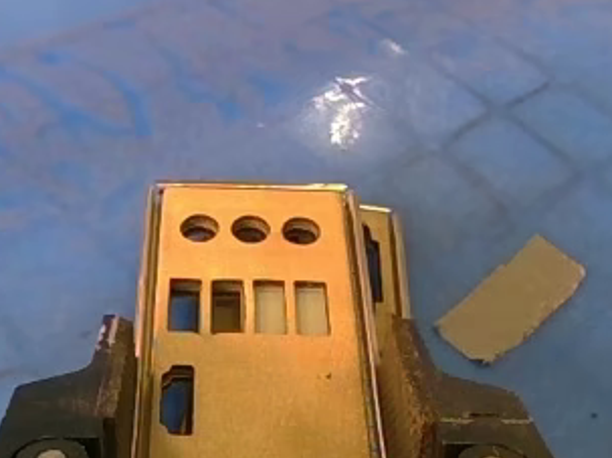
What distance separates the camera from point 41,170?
218 mm

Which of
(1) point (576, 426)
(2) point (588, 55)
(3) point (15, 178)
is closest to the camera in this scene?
(1) point (576, 426)

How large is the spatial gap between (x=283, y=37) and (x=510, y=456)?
18.8 cm

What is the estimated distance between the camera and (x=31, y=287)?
190 millimetres

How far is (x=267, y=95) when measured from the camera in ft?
0.85

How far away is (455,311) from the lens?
208 mm

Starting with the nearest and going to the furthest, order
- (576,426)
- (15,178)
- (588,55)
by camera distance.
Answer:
1. (576,426)
2. (15,178)
3. (588,55)

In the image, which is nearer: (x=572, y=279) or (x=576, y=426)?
(x=576, y=426)

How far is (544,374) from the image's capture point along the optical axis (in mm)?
197

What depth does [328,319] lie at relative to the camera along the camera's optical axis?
7.02 inches

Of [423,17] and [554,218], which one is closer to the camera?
[554,218]

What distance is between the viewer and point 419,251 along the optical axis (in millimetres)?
220

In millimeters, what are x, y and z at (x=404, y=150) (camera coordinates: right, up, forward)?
(26, 21, 249)

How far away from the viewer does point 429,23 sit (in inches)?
11.83

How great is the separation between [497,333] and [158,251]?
0.08 m

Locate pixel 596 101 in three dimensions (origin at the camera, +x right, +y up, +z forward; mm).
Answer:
(87, 37, 283)

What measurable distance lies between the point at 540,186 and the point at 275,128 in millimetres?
73

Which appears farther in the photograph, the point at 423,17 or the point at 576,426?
the point at 423,17

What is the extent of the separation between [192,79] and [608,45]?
14.3cm

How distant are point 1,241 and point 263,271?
6.3 centimetres

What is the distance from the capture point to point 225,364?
169 mm

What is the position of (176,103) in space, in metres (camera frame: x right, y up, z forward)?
(-0.036, 0.034, 0.248)

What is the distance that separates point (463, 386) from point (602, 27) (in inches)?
8.29
